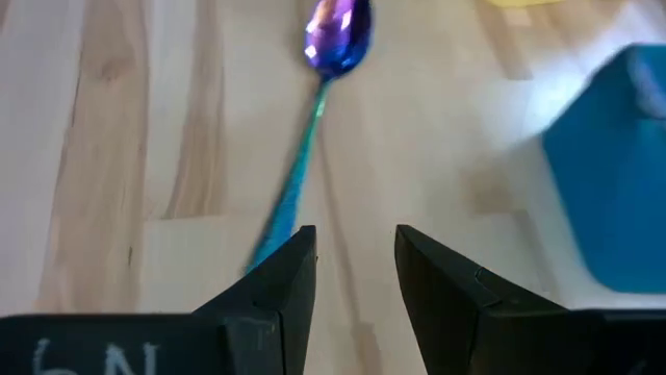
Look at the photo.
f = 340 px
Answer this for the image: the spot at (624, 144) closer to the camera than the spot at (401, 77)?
Yes.
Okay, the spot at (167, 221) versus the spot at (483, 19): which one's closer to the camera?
It's the spot at (167, 221).
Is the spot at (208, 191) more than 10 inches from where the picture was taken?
No.
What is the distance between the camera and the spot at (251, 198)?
About 7.3 inches from the camera.
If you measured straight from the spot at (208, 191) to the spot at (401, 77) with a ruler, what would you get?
That's roughly 5.7 inches.
